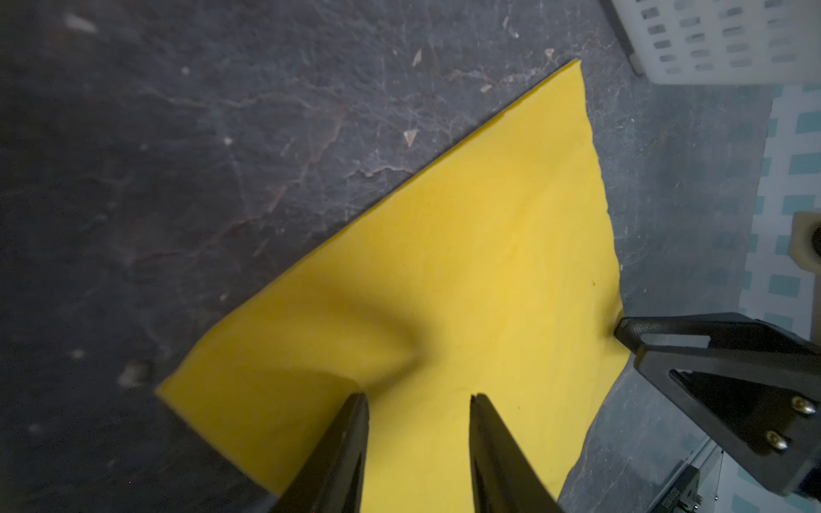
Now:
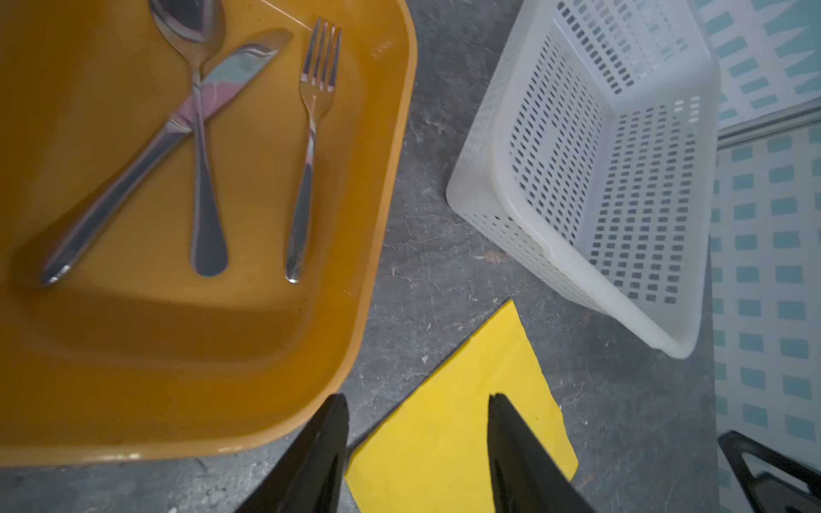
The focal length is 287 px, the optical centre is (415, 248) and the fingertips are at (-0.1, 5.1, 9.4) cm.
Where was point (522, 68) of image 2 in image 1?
out of view
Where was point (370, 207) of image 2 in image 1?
out of view
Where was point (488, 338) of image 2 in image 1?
[533, 126]
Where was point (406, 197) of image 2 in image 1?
out of view
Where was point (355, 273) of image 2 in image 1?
out of view
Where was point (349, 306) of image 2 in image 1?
out of view
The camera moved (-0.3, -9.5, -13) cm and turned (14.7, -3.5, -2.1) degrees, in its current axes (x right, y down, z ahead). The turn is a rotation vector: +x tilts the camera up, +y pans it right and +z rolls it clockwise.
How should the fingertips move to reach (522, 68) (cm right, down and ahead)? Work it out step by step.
Match in image 1: out of view, so can't triangulate
Estimated depth ≈ 15.9 cm
Right of the camera ≈ 6.0 cm
Down from the camera ≈ -9.3 cm
From the fingertips = (right, down, depth) − fingertips = (6.0, -9.3, 15.9) − (-0.1, 5.1, 9.4) = (6.1, -14.4, 6.5) cm
Between the fingers? no
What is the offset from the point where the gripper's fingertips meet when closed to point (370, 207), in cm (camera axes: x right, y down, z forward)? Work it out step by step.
Match in image 1: out of view, so can't triangulate
Estimated depth ≈ 16.3 cm
Right of the camera = (x − centre x) × depth ÷ focal length = (370 − 415) × 16.3 ÷ 287 = -2.6 cm
Down from the camera = (y − centre y) × depth ÷ focal length = (207 − 248) × 16.3 ÷ 287 = -2.3 cm
From the fingertips = (right, down, depth) − fingertips = (-2.6, -2.3, 16.3) − (-0.1, 5.1, 9.4) = (-2.5, -7.4, 6.9) cm
Between the fingers? no
